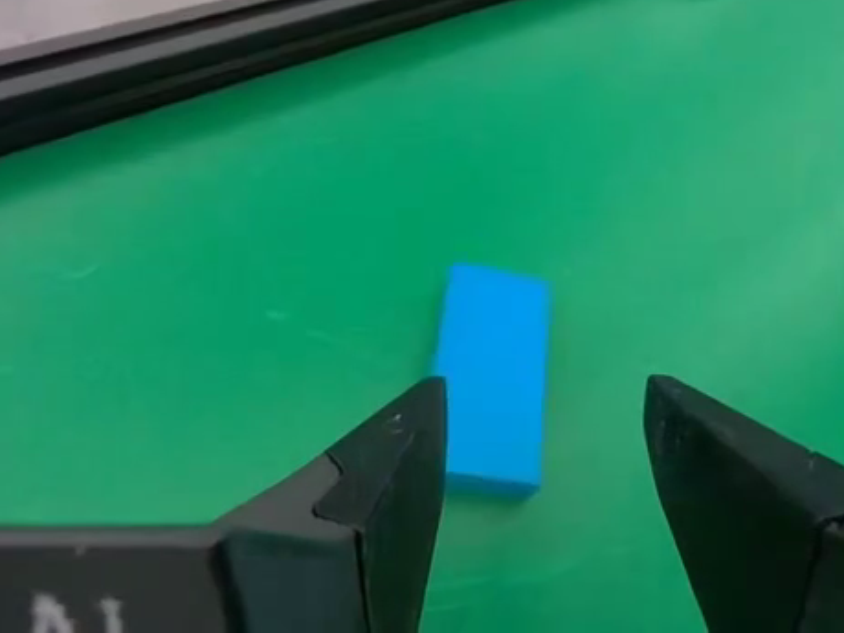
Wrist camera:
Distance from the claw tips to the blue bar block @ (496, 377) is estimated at 4 centimetres.
